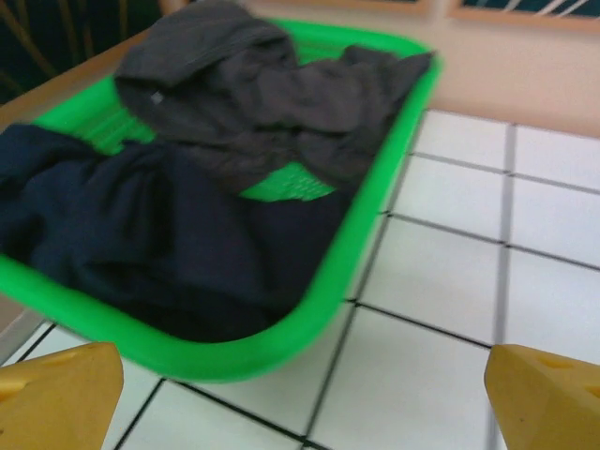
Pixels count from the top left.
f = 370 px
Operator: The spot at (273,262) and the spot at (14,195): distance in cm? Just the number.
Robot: 15.0
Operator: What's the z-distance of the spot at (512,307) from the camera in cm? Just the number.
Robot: 26.9
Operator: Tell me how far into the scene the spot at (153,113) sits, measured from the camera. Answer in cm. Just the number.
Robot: 30.3
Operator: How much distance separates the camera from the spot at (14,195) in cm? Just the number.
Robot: 20.5
